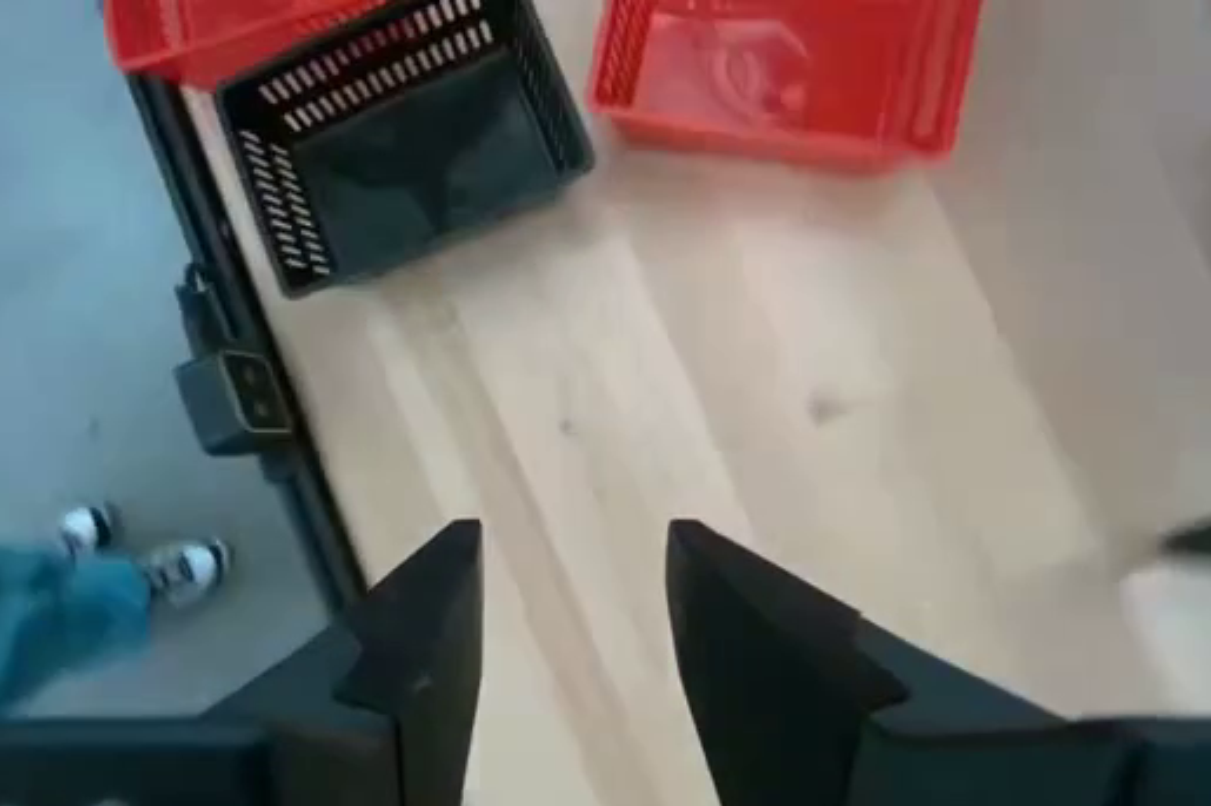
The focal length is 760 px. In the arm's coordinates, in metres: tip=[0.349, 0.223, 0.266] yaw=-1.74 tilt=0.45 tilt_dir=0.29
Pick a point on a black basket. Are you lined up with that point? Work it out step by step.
Black basket: pixel (405, 130)
Where the gripper would land: (653, 485)
Gap right in the picture ≈ -0.127 m
Gap up in the picture ≈ 0.186 m
Picture right, in the arm's axes = (cos(yaw), sin(yaw)) = (cos(-1.74), sin(-1.74)) = (-0.168, -0.986)
Picture up, in the arm's axes = (-sin(yaw), cos(yaw)) = (0.986, -0.168)
Move = gap right * picture right + gap up * picture up = -0.127 * (-0.168, -0.986) + 0.186 * (0.986, -0.168) = (0.205, 0.094) m
Goal = tip + move = (0.349, 0.223) + (0.205, 0.094) = (0.554, 0.317) m
Distance to move = sqrt(0.205^2 + 0.094^2) = 0.226 m
Lined up (within 0.02 m)? 0.226 >= 0.02, so no
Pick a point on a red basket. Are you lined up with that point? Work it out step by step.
Red basket: pixel (803, 81)
Where the gripper would land: (653, 485)
Gap right in the picture ≈ 0.074 m
Gap up in the picture ≈ 0.197 m
Picture right, in the arm's axes = (cos(yaw), sin(yaw)) = (cos(-1.74), sin(-1.74)) = (-0.168, -0.986)
Picture up, in the arm's axes = (-sin(yaw), cos(yaw)) = (0.986, -0.168)
Move = gap right * picture right + gap up * picture up = 0.074 * (-0.168, -0.986) + 0.197 * (0.986, -0.168) = (0.182, -0.106) m
Goal = tip + move = (0.349, 0.223) + (0.182, -0.106) = (0.531, 0.117) m
Distance to move = sqrt(0.182^2 + (-0.106)^2) = 0.211 m
Lined up (within 0.02 m)? 0.211 >= 0.02, so no
